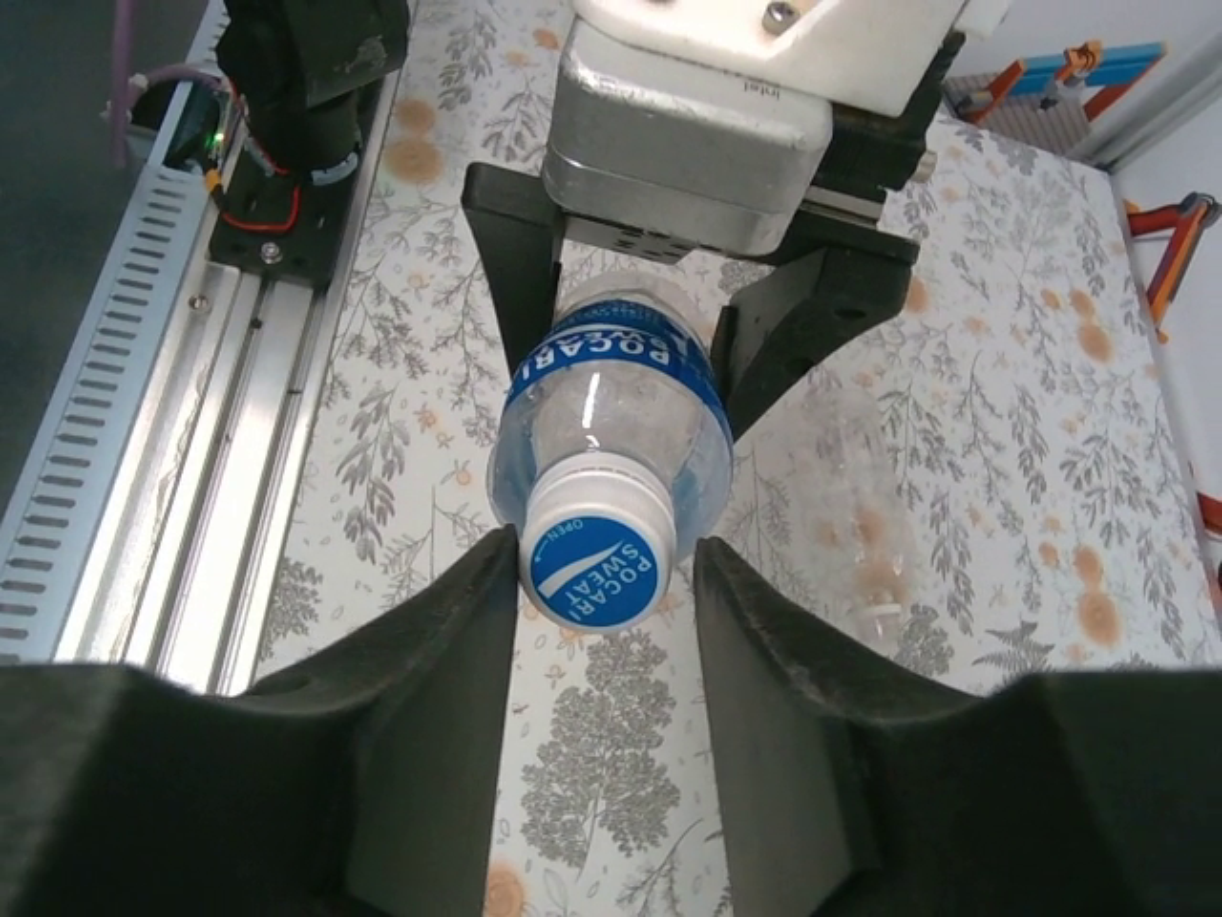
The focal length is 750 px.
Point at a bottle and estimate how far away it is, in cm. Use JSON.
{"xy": [611, 413], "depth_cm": 17.0}
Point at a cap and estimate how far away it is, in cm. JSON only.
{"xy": [598, 554], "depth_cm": 14.1}
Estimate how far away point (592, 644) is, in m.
0.439
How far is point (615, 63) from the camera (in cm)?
10.8
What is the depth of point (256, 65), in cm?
38.0
